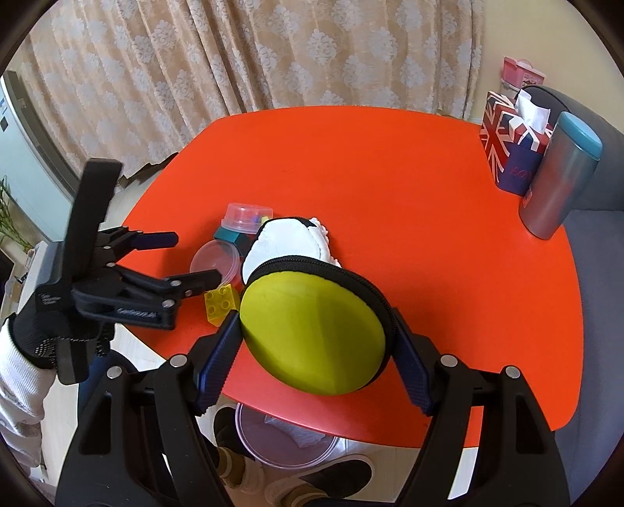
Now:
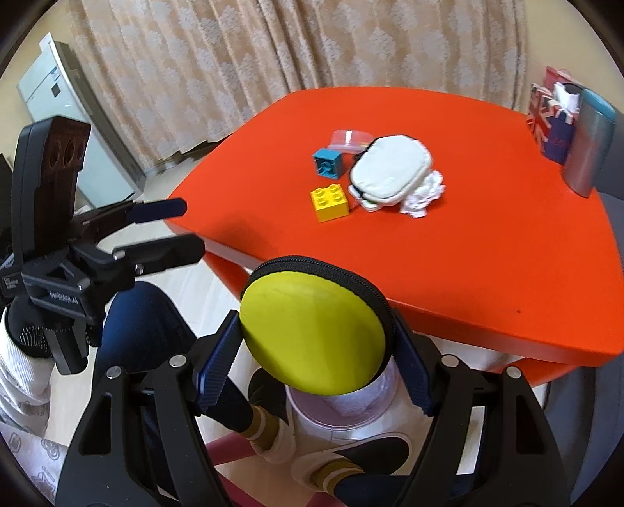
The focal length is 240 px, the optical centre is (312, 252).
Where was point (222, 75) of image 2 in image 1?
[157, 95]
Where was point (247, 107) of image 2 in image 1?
[184, 126]
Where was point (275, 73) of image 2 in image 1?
[211, 88]
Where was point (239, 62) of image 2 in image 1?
[173, 80]
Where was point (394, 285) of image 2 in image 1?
[285, 405]
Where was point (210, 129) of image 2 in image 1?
[151, 151]
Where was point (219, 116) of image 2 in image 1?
[159, 137]
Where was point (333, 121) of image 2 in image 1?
[245, 168]
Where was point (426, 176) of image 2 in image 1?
hidden
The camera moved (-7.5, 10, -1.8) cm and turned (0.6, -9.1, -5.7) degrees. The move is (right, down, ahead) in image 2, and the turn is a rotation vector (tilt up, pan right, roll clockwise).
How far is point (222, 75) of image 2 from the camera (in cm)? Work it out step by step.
In image 1: (157, 95)
Lens distortion: too large to triangulate
Depth ≈ 97.6 cm
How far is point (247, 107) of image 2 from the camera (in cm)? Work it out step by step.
In image 1: (184, 126)
Lens distortion: too large to triangulate
Depth ≈ 116.4 cm
